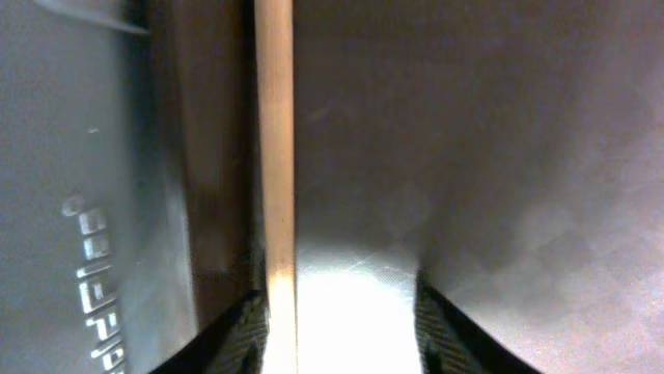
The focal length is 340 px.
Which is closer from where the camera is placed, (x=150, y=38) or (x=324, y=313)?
(x=150, y=38)

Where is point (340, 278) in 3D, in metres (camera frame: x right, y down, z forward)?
(0.002, 0.025, 0.093)

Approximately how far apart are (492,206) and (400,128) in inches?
1.20

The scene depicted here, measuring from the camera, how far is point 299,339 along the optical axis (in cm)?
10.2

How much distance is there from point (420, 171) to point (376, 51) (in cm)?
2.9

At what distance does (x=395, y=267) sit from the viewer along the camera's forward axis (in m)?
0.09

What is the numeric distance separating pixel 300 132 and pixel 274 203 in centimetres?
1.8

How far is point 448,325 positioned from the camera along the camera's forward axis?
2.73 inches

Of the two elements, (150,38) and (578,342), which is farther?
(578,342)

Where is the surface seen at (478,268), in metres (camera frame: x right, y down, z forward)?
(0.038, 0.022, 0.090)

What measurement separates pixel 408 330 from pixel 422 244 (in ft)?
0.10

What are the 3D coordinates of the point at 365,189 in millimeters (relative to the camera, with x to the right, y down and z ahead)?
(8, 0, 83)

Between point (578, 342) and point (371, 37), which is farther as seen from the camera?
point (578, 342)

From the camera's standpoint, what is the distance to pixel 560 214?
0.08m

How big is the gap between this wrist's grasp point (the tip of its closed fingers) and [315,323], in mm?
9

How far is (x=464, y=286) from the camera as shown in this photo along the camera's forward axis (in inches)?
3.63

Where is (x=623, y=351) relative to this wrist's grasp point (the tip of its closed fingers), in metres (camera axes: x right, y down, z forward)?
(0.085, 0.014, 0.002)

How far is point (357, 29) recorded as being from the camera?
0.07m

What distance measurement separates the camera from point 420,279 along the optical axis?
0.09 m

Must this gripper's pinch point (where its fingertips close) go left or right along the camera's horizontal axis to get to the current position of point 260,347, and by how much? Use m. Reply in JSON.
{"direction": "left", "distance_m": 0.019}

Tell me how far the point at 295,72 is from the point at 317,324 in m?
0.07

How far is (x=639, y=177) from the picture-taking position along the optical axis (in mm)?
78

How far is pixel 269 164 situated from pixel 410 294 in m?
0.05

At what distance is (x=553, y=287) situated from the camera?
0.09 metres
